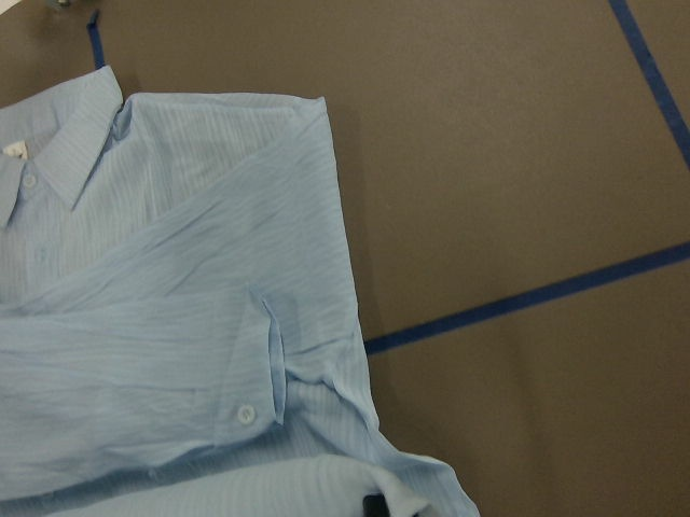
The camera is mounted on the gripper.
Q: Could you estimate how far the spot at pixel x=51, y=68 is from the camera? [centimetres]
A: Approximately 45.0 centimetres.
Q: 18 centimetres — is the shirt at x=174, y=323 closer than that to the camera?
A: No.
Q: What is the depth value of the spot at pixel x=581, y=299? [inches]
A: Approximately 12.2 inches.
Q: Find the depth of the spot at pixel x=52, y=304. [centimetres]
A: Approximately 39.9 centimetres.
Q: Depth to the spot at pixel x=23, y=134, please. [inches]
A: Approximately 17.4 inches.
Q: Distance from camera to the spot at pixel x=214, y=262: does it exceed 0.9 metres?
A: No.
